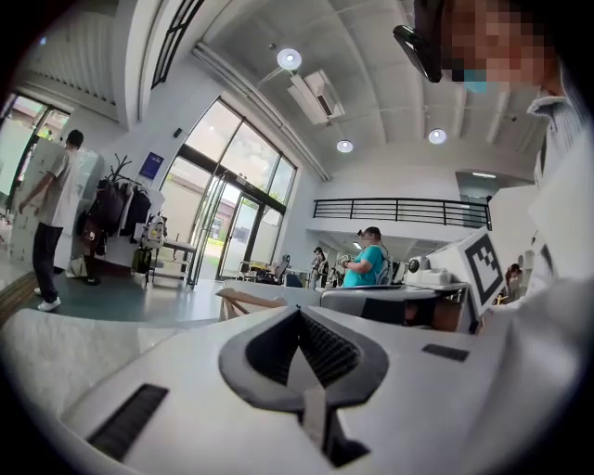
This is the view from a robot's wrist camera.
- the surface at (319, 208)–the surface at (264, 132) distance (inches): 136.8
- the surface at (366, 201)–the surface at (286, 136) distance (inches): 138.7
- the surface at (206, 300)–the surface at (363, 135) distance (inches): 267.0
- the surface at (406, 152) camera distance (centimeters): 395.7
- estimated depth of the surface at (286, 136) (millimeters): 4030
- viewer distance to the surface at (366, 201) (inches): 182.0
